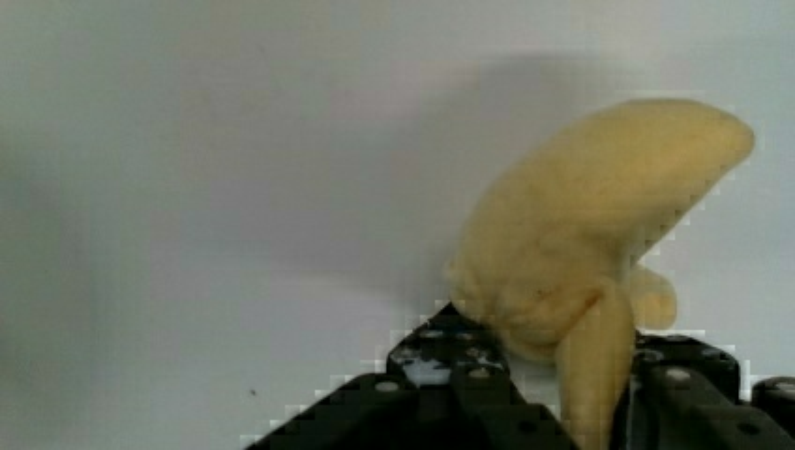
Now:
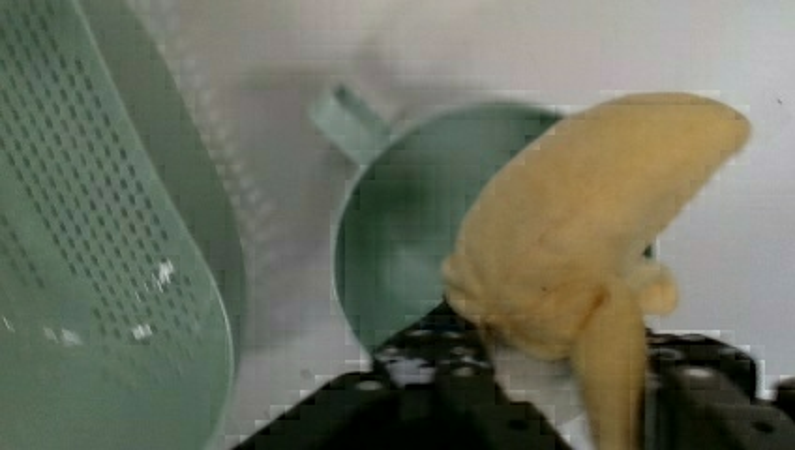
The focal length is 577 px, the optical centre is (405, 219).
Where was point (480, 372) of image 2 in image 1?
on the gripper
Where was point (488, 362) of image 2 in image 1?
on the gripper
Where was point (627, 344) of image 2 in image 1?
moved
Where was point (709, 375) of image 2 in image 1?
on the gripper
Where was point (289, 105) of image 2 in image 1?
out of view
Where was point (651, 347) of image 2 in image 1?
on the gripper
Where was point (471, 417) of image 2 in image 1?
on the gripper
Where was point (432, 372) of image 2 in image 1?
on the gripper
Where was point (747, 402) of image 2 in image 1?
on the gripper
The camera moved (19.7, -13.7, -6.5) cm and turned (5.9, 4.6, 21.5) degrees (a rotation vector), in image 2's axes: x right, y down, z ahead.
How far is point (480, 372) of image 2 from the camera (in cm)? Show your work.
In image 1: it moves with the camera, so can't triangulate
Estimated depth ≈ 11.3 cm
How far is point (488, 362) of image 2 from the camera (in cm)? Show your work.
In image 1: it moves with the camera, so can't triangulate
Estimated depth ≈ 12.2 cm
